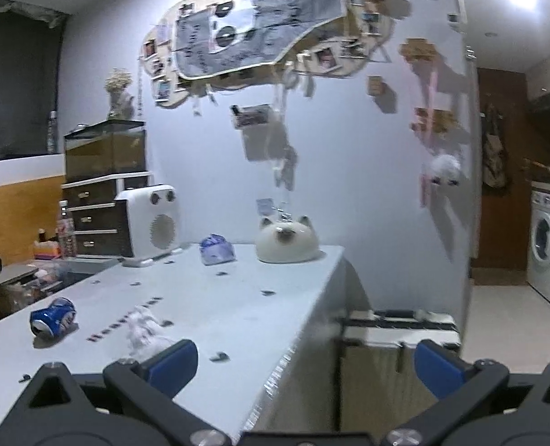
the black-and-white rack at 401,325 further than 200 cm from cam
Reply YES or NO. NO
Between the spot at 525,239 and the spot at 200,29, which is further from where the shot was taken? Between the spot at 200,29 and the spot at 525,239, the one lying at greater depth is the spot at 525,239.
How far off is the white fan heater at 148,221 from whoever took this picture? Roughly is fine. From the viewpoint of this photo, the white fan heater at 148,221 is 97 cm away.
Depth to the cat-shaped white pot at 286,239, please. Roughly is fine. The picture puts the cat-shaped white pot at 286,239 at a depth of 88 cm.
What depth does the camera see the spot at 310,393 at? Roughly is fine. The spot at 310,393 is at a depth of 56 cm.
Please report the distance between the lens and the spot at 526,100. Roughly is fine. The camera depth at the spot at 526,100 is 229 cm.
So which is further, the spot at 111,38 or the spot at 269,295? Between the spot at 111,38 and the spot at 269,295, the one lying at greater depth is the spot at 111,38.
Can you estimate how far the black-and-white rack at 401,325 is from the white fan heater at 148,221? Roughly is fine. The vector from the white fan heater at 148,221 to the black-and-white rack at 401,325 has a length of 81 cm.
